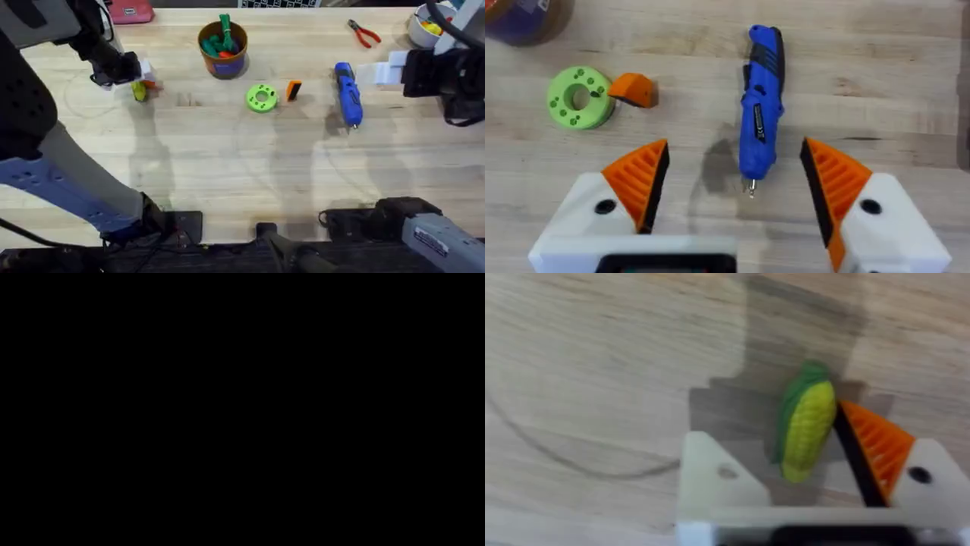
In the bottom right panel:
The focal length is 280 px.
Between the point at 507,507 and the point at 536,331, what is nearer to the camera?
the point at 536,331

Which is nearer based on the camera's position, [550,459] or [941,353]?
[941,353]

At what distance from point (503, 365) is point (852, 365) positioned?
231mm

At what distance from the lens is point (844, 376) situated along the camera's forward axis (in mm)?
189

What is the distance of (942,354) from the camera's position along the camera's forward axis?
7.30 inches

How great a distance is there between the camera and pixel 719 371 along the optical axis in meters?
0.185

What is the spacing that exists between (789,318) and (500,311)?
179 mm

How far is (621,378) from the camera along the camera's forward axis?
7.31 inches

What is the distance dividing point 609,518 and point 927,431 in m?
0.258

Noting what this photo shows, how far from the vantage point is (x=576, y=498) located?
219mm

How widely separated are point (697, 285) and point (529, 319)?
4.20 inches

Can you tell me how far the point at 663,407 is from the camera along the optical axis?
0.194m

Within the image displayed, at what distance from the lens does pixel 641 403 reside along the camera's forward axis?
19.2cm

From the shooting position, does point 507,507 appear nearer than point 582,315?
No

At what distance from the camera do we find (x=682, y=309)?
0.171 meters

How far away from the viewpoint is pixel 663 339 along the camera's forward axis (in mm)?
177

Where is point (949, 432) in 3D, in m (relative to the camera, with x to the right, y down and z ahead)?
(0.169, 0.015, 0.208)

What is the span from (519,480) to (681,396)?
0.471 ft

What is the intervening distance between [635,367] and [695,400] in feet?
0.148

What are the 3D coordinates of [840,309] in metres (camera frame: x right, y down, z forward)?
(0.072, -0.065, 0.173)

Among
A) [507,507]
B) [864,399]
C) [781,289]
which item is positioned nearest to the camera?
[781,289]

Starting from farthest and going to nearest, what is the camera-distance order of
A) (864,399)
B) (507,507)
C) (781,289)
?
(507,507)
(864,399)
(781,289)

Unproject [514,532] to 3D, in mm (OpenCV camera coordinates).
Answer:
(-175, 100, 230)
